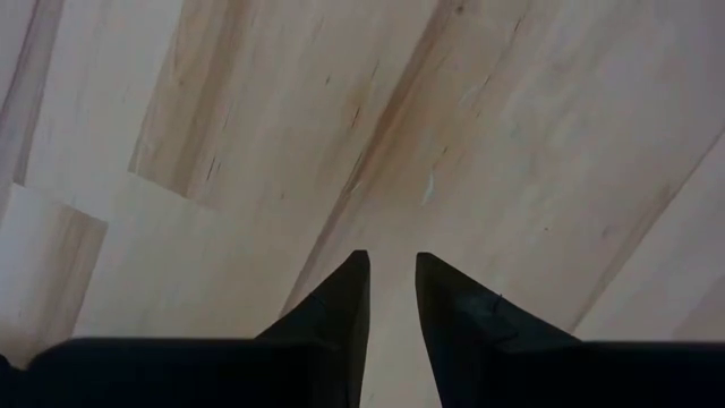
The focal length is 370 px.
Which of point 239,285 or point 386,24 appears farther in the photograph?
point 239,285

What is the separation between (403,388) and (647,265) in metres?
0.137

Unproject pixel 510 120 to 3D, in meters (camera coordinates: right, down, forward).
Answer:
(0.063, -0.038, 0.159)

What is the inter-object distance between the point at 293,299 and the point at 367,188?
67 millimetres

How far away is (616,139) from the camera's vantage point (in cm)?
16.1

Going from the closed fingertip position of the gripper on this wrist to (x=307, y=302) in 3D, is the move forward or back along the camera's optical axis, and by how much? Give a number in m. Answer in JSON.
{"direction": "back", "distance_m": 0.038}

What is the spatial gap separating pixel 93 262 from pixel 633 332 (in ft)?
0.898

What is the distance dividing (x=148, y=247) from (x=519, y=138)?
180 mm

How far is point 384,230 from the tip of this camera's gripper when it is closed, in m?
0.064

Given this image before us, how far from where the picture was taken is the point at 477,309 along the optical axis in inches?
2.74

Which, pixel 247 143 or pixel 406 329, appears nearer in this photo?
pixel 247 143

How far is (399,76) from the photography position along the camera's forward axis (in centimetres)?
15.5

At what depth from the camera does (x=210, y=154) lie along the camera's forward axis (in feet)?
0.536

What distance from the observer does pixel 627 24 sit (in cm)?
14.9

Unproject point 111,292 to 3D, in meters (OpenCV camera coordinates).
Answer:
(-0.127, 0.043, 0.182)

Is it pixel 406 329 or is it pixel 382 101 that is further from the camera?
pixel 406 329

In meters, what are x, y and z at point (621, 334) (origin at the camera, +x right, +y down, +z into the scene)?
(0.132, 0.066, 0.187)

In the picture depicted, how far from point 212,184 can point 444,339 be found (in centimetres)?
12.9

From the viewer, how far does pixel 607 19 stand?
14.9 cm

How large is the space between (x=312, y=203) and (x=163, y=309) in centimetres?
9.5

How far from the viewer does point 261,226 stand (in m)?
0.172

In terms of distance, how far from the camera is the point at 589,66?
0.503ft

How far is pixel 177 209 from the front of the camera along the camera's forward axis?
6.70 inches

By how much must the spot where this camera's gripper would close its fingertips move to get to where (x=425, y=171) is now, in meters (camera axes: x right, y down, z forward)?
(0.017, -0.035, 0.056)

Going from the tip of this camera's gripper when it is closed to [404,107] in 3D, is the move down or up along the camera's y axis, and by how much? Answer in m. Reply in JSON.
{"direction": "up", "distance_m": 0.062}
